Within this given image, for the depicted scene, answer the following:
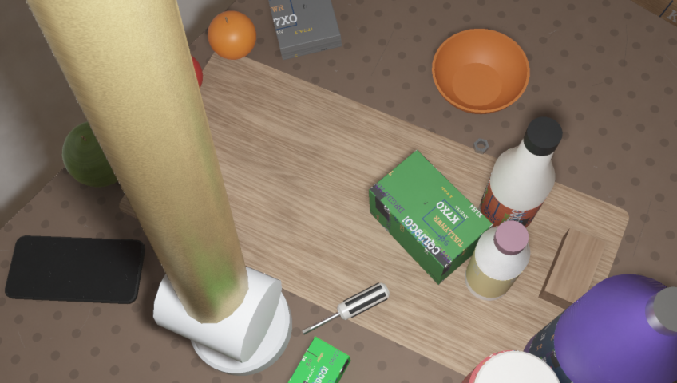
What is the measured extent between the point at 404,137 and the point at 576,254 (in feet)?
0.804

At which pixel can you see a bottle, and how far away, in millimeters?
(523, 175), 642 millimeters

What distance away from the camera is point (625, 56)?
2.874 feet

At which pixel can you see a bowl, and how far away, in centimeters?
(481, 71), 87.6 centimeters

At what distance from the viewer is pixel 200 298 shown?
56.9 cm

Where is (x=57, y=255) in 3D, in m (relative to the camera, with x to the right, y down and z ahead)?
(-0.333, 0.076, 0.816)

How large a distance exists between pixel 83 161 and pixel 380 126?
355mm

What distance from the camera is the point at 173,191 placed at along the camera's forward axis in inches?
16.60

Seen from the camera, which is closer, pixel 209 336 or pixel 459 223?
pixel 209 336

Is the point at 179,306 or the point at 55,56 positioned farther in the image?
the point at 179,306

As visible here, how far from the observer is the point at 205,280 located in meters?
0.540

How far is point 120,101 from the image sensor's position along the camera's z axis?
341mm

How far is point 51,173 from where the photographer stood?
120.1 centimetres

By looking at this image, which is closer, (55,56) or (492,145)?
(55,56)

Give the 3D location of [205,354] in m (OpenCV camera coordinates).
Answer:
(-0.142, 0.174, 0.737)

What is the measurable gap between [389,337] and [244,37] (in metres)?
0.409

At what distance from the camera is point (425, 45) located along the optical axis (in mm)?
899

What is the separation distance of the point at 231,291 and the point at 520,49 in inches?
18.98

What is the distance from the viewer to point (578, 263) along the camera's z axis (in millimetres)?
749
